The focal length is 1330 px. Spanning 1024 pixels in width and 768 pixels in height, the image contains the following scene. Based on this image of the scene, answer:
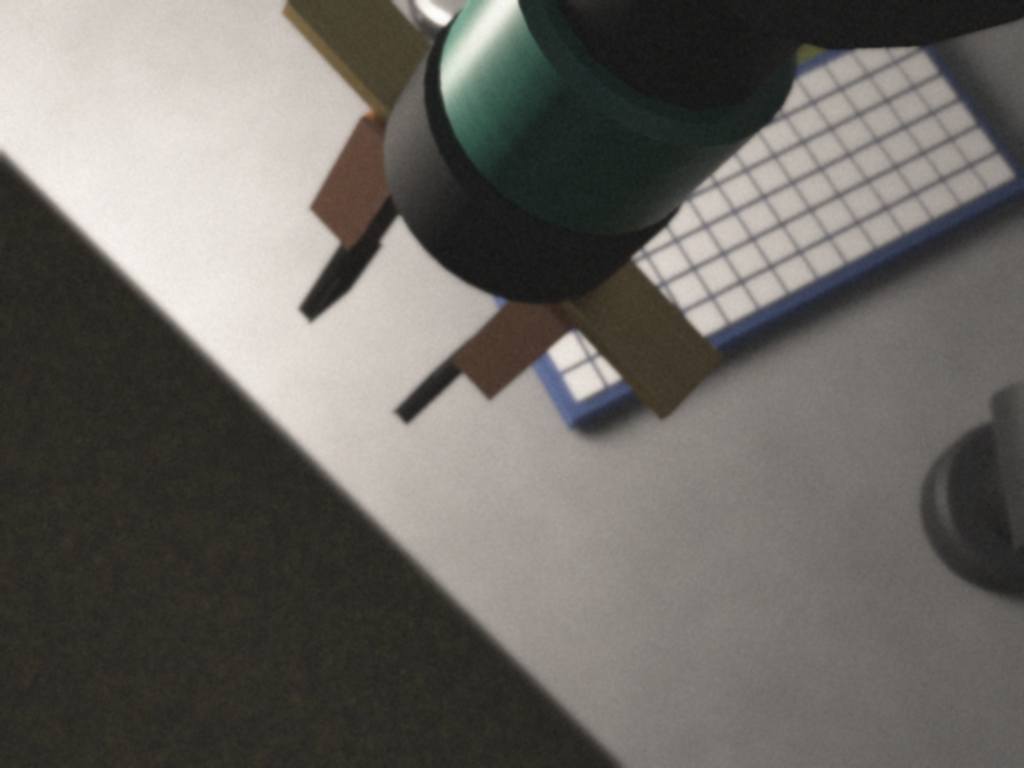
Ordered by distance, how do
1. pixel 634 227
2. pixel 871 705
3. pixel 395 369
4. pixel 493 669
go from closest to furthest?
1. pixel 634 227
2. pixel 871 705
3. pixel 395 369
4. pixel 493 669

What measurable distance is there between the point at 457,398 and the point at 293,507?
3.085ft

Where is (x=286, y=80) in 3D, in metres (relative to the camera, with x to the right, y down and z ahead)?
(-0.133, -0.179, 0.784)

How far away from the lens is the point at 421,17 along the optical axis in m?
0.773

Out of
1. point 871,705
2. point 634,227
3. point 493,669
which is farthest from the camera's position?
point 493,669

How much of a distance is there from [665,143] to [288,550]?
1.411 meters

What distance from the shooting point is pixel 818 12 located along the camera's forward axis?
0.203 metres

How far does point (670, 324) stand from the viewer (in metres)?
0.326

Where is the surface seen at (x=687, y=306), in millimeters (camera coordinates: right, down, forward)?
(95, -42, 720)

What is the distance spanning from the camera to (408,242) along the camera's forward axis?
2.464 ft

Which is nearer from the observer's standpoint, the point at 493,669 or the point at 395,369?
the point at 395,369

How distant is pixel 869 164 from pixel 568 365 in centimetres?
21.0

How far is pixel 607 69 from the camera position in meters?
0.242

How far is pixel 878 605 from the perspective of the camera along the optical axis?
68.8 centimetres

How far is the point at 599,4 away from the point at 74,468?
151.5 cm

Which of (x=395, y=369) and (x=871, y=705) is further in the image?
(x=395, y=369)

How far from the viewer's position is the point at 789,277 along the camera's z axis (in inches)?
28.58

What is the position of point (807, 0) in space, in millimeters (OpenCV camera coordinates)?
(45, -58, 200)

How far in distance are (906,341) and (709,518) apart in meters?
0.152

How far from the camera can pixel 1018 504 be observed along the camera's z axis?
1.963 feet

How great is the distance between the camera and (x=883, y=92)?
0.765 metres

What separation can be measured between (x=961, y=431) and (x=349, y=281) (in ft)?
1.427

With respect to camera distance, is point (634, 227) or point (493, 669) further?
point (493, 669)
